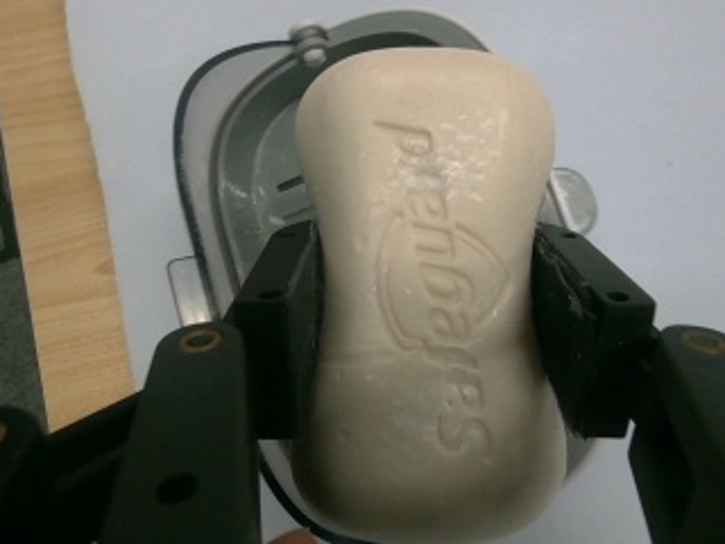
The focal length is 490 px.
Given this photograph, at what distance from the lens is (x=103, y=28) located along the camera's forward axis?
0.181 metres

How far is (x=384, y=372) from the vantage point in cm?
8.2

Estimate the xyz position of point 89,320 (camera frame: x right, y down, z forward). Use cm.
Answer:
(-9.9, 1.8, 18.5)

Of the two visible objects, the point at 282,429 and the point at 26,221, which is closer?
the point at 282,429

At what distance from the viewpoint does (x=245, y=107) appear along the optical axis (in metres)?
0.132

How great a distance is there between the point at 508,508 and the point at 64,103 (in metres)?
0.208

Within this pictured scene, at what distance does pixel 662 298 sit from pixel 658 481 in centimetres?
10.9

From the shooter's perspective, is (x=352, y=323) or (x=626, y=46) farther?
(x=626, y=46)

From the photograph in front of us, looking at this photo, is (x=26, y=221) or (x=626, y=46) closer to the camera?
(x=626, y=46)

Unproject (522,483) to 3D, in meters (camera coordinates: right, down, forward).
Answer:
(0.027, 0.036, 0.081)

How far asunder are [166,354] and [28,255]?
6.07 inches

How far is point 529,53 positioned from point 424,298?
13.0cm

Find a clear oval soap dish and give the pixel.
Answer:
(223, 171)

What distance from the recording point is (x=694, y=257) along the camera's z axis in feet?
0.521

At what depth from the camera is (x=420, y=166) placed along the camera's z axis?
0.083m

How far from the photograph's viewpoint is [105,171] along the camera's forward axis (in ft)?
0.584

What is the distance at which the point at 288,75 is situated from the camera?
0.133 metres

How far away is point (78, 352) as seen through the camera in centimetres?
18.4
